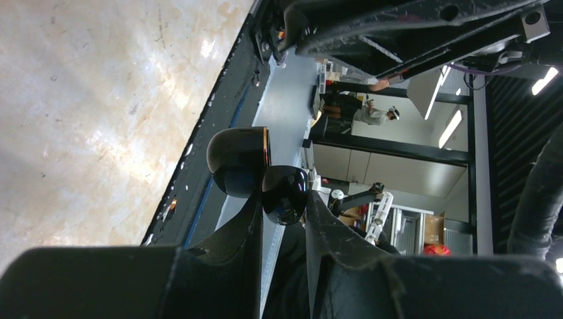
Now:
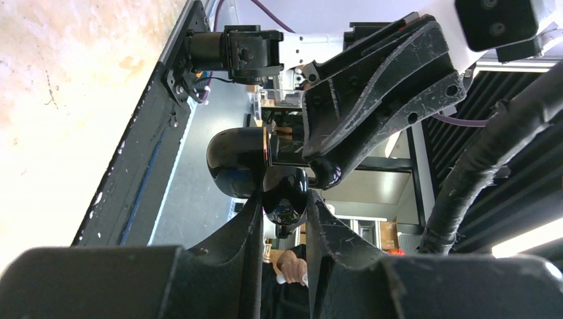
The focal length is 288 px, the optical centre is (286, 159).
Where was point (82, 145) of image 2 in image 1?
[181, 91]
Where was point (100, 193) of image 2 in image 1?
[191, 144]
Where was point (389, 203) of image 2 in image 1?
[437, 196]
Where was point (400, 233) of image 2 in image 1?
[445, 229]
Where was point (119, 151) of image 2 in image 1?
[209, 104]
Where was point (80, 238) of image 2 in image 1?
[172, 188]
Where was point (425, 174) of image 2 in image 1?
[484, 170]
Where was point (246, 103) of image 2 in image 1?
[314, 73]
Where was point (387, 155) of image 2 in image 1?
[440, 145]
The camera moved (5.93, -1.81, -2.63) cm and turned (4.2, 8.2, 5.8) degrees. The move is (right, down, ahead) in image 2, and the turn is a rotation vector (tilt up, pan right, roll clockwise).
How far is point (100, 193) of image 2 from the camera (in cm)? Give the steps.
Match in image 1: (191, 144)
Lens distortion: small
Without the rotation = (191, 144) rotated by (-4.2, -8.2, -5.8) degrees = (143, 177)
Disparity in x = 143 - 100 = 43 px
Pixels from centre = 143 - 286 = -143 px
Depth = (focal length * move right - pixels from centre * move ahead) / disparity = (288 * 5.93 - (-143) * (-2.63)) / 43 = (1707.84 - 376.09) / 43 = 1331.75 / 43 = 31.0 cm
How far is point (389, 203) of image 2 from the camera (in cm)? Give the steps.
Match in image 1: (437, 196)
Lens distortion: small
Without the rotation = (437, 196) rotated by (-4.2, -8.2, -5.8) degrees = (393, 202)
Disparity in x = 393 - 389 = 4 px, too small to triangulate
Estimated depth ≈ 445.2 cm
